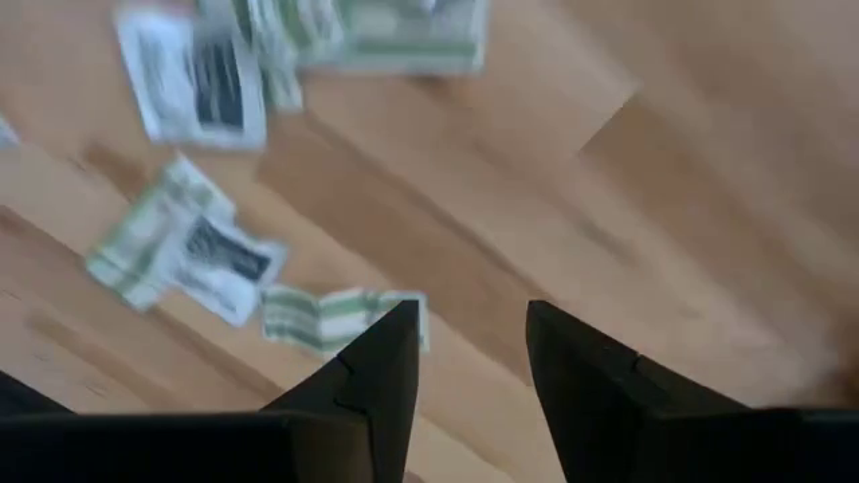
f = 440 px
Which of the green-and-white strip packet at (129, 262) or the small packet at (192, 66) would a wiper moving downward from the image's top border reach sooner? The small packet
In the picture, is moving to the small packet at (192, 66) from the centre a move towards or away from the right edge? Away from
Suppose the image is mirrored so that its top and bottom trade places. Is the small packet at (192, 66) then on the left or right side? Left
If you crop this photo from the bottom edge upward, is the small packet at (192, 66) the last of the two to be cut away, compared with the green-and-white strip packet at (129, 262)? Yes
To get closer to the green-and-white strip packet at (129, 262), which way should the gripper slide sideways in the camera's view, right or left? Left
